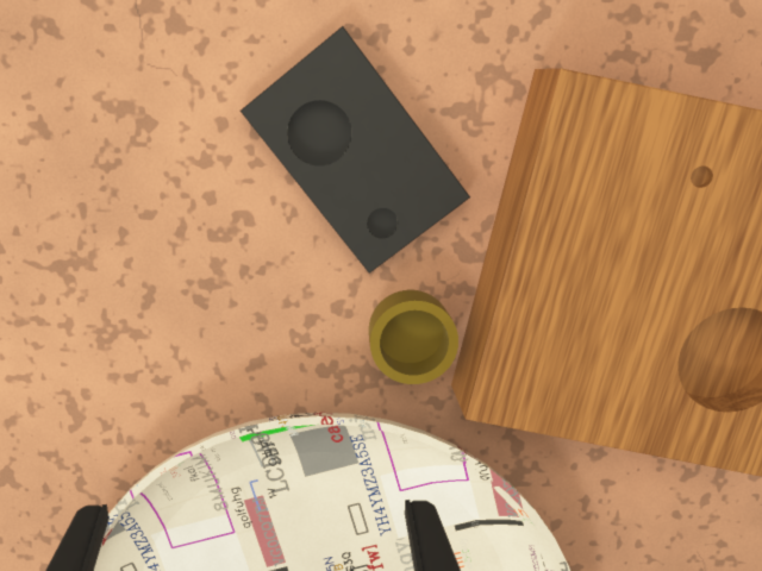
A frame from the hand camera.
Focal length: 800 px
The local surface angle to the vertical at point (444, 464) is 60°.
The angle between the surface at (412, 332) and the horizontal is 0°.
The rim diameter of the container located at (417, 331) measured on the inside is 2.4 cm.
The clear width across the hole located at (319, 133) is 2.2 cm.
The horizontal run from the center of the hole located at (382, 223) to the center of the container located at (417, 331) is 4.2 cm.
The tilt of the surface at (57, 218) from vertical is 90°.
